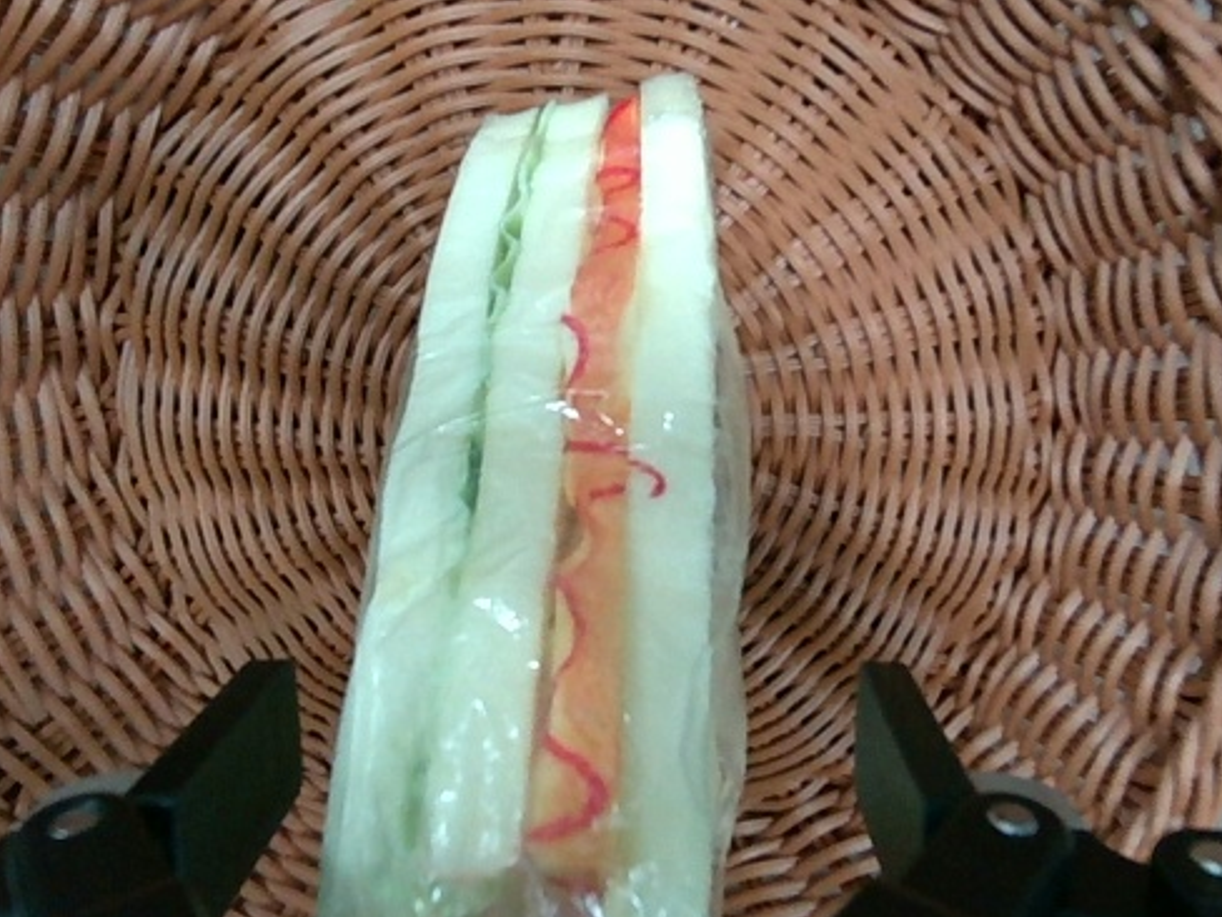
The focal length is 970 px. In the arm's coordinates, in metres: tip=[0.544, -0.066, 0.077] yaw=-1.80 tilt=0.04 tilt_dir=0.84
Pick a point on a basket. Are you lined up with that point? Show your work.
Basket: at (1052, 209)
Going straight down, the gripper lands at: (585, 679)
Offset right in the picture ~ 0.095 m
Offset up in the picture ~ 0.079 m
Picture right, in the arm's axes = (cos(yaw), sin(yaw)) = (cos(-1.80), sin(-1.80)) = (-0.227, -0.974)
Picture up, in the arm's axes = (-sin(yaw), cos(yaw)) = (0.974, -0.227)
Move = offset right * picture right + offset up * picture up = 0.095 * (-0.227, -0.974) + 0.079 * (0.974, -0.227) = (0.055, -0.110) m
Goal = tip + move = (0.544, -0.066) + (0.055, -0.110) = (0.599, -0.176) m
Distance to move = sqrt(0.055**2 + (-0.110)**2) = 0.123 m
Lined up (within 0.02 m)? 0.123 >= 0.02, so no
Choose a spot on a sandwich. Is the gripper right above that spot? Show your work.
Sandwich: at (549, 582)
Going straight down, the gripper lands at: (585, 679)
Offset right in the picture ~ -0.001 m
Offset up in the picture ~ 0.028 m
Picture right, in the arm's axes = (cos(yaw), sin(yaw)) = (cos(-1.80), sin(-1.80)) = (-0.227, -0.974)
Picture up, in the arm's axes = (-sin(yaw), cos(yaw)) = (0.974, -0.227)
Move = offset right * picture right + offset up * picture up = -0.001 * (-0.227, -0.974) + 0.028 * (0.974, -0.227) = (0.027, -0.005) m
Goal = tip + move = (0.544, -0.066) + (0.027, -0.005) = (0.571, -0.071) m
Distance to move = sqrt(0.027**2 + (-0.005)**2) = 0.027 m
Lined up (within 0.02 m)? 0.027 >= 0.02, so no
